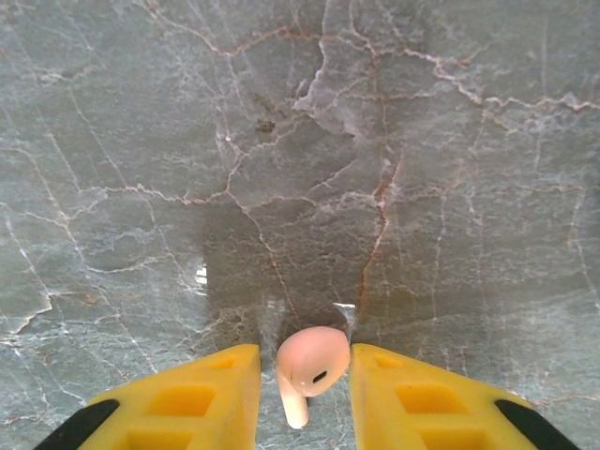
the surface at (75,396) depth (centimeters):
10.7
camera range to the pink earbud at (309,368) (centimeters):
8.6
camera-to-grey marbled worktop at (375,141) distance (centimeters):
7.1
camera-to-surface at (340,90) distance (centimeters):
6.8
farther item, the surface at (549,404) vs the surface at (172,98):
surface at (549,404)
